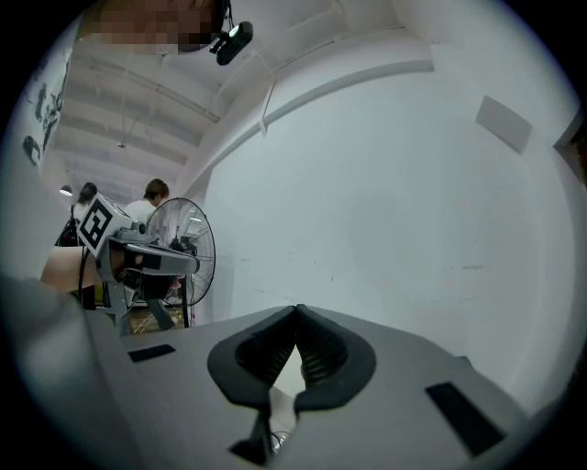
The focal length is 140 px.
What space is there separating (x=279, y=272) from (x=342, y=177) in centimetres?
52.4

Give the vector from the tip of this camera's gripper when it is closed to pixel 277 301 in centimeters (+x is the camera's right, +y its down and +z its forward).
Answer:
(-8.0, 26.7, 53.5)

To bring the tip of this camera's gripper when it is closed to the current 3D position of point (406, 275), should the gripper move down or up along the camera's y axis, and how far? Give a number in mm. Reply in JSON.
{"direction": "down", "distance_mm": 75}

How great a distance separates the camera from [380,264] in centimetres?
42.6

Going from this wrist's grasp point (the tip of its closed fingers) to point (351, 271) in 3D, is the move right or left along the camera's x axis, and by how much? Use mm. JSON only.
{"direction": "right", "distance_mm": 212}

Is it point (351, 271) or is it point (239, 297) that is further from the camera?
point (239, 297)

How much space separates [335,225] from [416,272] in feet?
1.102

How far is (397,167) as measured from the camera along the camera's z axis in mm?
430

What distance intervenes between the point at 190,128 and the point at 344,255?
13.171 ft

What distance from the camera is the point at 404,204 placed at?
405mm

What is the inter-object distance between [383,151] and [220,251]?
1.242 meters

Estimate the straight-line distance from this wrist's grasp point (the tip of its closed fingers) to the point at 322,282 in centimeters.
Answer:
46.1

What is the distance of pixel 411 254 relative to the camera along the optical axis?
374 mm

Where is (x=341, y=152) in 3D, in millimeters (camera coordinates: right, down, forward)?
(215, -387, 573)

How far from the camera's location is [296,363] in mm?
361

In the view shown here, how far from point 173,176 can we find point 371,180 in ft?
17.335

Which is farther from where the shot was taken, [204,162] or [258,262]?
[204,162]

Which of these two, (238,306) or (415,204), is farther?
(238,306)

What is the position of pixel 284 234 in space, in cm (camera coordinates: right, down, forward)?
(-5.2, -0.8, 68.4)

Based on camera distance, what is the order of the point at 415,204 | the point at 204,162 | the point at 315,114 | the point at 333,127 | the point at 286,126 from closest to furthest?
the point at 415,204
the point at 333,127
the point at 315,114
the point at 286,126
the point at 204,162

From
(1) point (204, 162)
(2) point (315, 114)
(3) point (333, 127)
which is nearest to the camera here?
(3) point (333, 127)

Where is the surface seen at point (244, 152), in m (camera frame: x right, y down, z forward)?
(-0.470, -0.771, 1.134)

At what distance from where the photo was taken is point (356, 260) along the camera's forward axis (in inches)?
18.72

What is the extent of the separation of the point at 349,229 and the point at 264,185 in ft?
1.993

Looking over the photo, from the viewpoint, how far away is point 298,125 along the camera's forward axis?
2.555 feet

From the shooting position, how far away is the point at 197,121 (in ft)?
6.840

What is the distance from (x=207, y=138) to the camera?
2.227 meters
